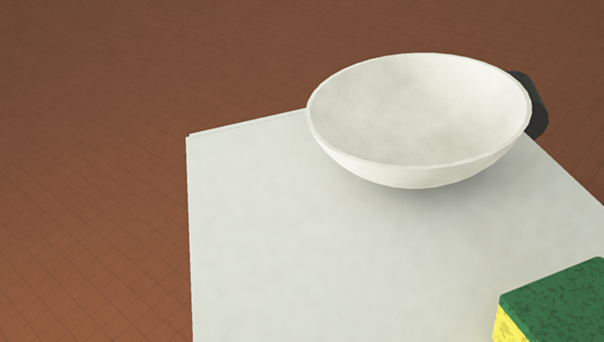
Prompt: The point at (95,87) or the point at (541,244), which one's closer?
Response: the point at (541,244)

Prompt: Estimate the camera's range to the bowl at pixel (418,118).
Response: around 40.7 centimeters

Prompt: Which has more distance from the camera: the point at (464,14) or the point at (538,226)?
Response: the point at (464,14)

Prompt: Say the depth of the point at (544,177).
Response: around 34.0 centimeters

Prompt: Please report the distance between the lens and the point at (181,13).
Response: around 257.4 centimeters

